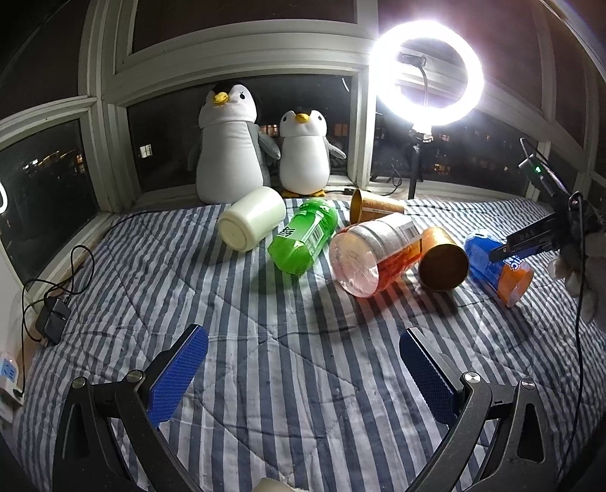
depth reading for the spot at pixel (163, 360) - 7.3 cm.
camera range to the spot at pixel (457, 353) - 20.1 cm.
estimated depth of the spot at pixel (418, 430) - 14.2 cm.
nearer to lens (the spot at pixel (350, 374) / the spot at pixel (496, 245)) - The spot at pixel (350, 374).
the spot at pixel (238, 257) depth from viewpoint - 34.4 cm.
